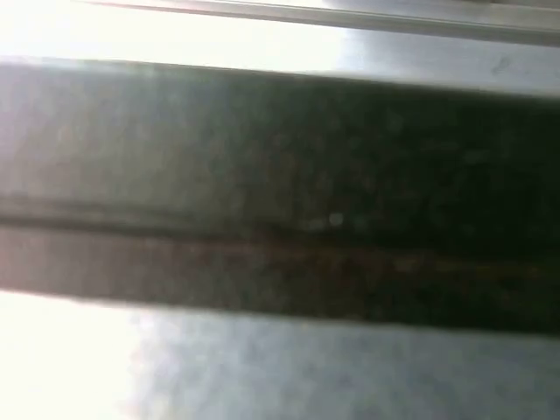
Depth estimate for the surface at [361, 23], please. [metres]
0.195 metres
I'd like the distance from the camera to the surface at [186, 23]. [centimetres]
19.5 centimetres
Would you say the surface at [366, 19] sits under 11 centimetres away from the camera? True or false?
False
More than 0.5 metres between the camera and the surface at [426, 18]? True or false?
False
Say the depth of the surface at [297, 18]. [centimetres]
19.5 centimetres
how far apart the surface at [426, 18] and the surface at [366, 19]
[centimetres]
3.4 centimetres
